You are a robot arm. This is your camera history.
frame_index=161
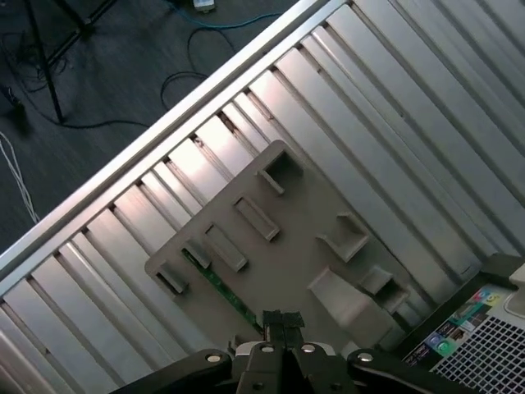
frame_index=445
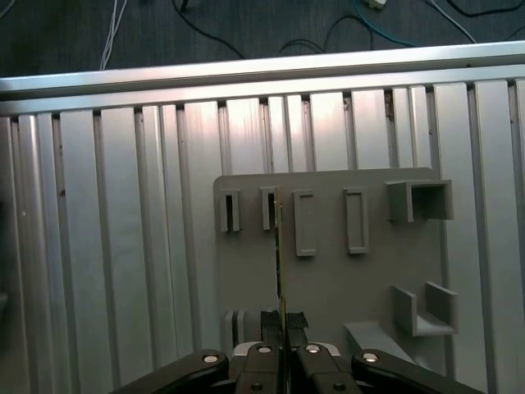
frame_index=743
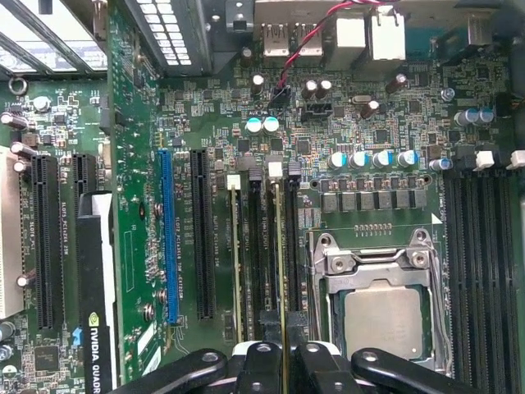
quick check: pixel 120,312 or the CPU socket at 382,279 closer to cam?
pixel 120,312
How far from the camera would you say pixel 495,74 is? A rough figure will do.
0.19 meters
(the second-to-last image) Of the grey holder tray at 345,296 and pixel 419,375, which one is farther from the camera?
the grey holder tray at 345,296
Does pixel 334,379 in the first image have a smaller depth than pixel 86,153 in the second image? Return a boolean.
true
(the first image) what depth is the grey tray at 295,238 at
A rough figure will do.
0.36 meters
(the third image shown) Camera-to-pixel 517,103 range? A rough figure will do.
0.18 meters
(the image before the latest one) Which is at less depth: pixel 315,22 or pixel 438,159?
pixel 438,159
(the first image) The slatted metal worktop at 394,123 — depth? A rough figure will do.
0.37 meters
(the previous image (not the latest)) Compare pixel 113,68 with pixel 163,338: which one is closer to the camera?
pixel 163,338
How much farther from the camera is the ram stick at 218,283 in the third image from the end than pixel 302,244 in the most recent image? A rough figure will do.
0.16 meters
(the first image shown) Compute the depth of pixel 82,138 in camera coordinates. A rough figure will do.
1.19 meters
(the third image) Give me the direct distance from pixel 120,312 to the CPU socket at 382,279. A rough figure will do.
0.13 meters
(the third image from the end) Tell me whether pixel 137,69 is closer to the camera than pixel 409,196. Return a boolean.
false
